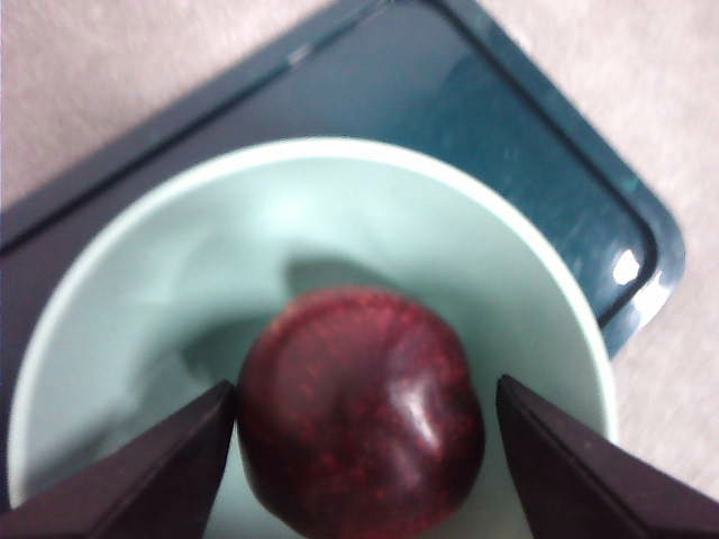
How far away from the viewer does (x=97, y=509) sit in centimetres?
7.3

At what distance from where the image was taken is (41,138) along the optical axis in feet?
0.55

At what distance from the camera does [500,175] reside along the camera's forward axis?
191mm

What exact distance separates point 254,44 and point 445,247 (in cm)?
10.7

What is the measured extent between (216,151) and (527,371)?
121mm

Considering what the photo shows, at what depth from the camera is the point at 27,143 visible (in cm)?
16.5

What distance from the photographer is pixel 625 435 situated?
0.588ft

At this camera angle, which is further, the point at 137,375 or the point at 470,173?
the point at 470,173

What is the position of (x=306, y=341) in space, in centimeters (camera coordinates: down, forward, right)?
(1.4, 10.1, -1.2)

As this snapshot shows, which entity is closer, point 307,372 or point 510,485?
point 307,372

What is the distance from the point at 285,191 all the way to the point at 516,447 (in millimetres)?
82

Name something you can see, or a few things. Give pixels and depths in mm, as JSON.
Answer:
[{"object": "pale green bowl", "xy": [337, 153], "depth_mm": 120}, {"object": "plum", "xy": [360, 417], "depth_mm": 94}, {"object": "dark tray", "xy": [506, 112], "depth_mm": 197}]

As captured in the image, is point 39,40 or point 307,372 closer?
point 307,372

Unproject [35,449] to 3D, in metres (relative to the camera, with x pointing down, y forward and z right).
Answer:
(0.033, 0.094, -0.061)

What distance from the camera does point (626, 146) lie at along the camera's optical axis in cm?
20.7

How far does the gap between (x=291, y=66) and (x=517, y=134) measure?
88 millimetres

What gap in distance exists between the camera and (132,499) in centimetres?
7.8

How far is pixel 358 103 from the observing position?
187 millimetres
